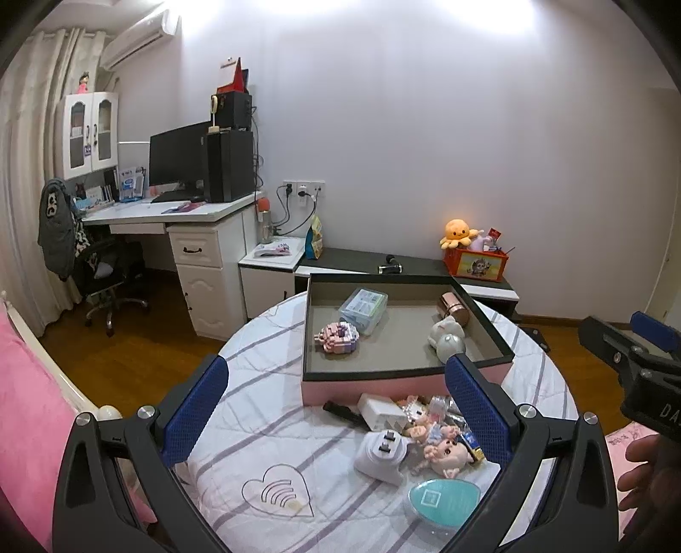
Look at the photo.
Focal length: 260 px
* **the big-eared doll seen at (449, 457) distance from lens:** 195 mm
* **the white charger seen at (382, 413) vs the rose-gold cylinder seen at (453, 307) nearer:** The white charger
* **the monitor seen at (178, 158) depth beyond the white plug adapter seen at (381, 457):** 1084 mm
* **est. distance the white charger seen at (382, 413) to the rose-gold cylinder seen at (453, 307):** 243 mm
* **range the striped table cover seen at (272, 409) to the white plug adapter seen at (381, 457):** 144 mm
